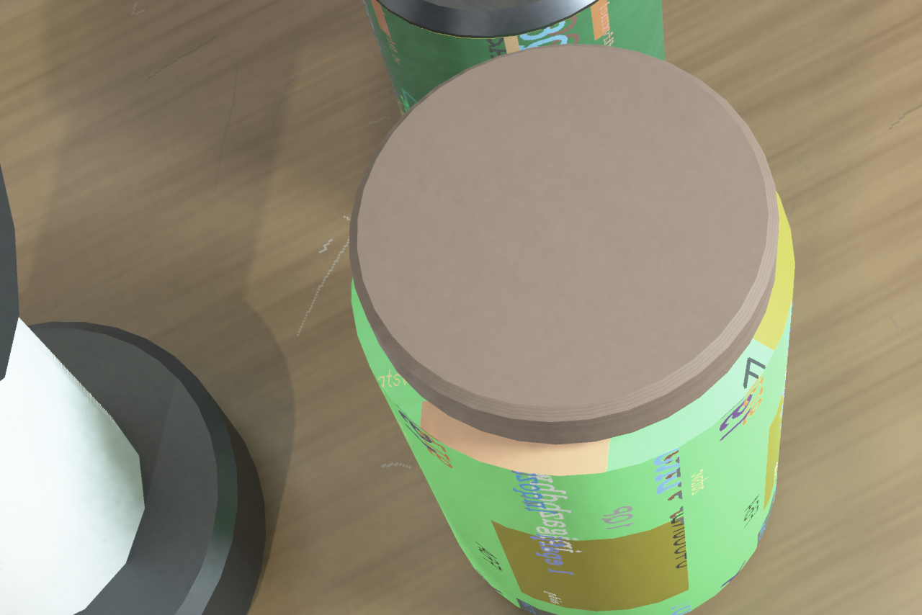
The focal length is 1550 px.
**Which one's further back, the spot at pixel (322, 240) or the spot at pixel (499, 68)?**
spot at pixel (322, 240)

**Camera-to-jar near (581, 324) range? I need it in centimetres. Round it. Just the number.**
28

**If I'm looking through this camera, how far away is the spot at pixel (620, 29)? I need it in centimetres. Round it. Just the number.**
37

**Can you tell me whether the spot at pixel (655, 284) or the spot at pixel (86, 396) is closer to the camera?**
spot at pixel (655, 284)

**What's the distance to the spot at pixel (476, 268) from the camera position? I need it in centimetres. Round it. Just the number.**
29

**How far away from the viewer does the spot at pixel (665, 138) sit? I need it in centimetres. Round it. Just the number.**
29

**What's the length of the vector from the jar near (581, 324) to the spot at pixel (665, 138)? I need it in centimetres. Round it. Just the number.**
4

